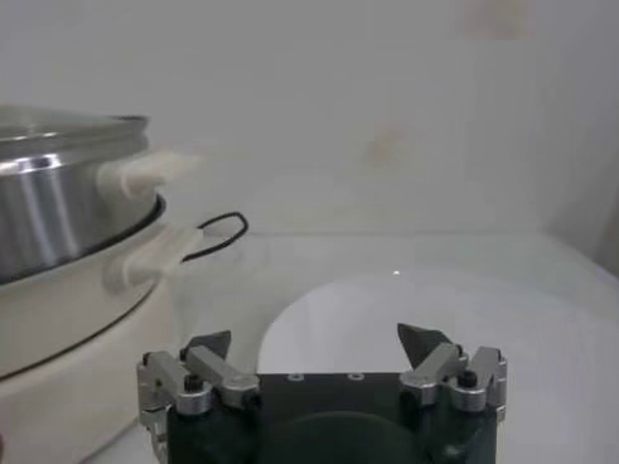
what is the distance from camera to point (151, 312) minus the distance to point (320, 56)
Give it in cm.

Around -30 centimeters.

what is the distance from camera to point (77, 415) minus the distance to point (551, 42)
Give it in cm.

Around -34 centimeters.

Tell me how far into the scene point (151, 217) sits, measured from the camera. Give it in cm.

Around 31 centimeters.

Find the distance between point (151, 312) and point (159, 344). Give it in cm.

Around 3 centimeters.

